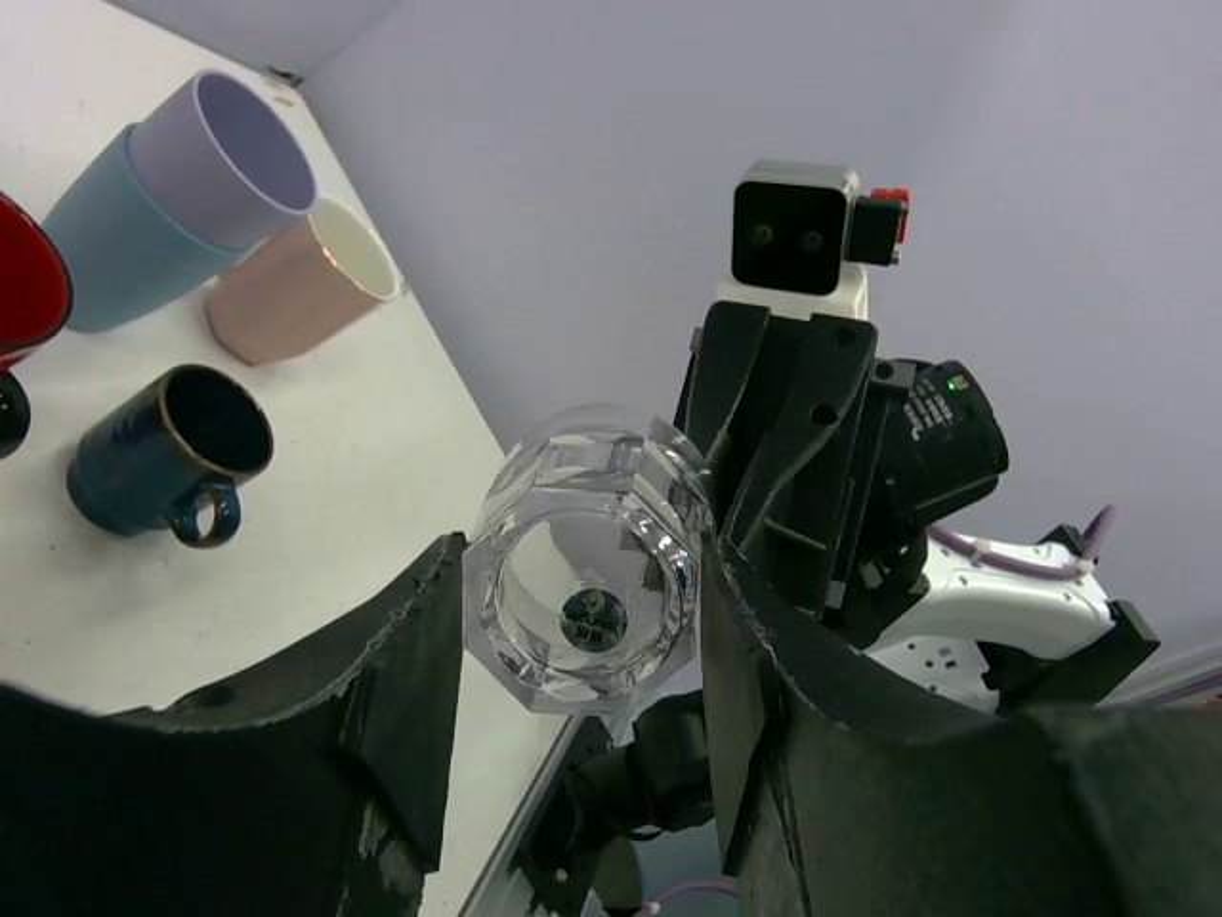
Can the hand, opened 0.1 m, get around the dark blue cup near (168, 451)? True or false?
True
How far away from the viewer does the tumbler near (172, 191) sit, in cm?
35.3
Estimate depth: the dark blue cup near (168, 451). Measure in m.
0.336
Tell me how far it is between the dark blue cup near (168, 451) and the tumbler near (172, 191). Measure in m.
0.126
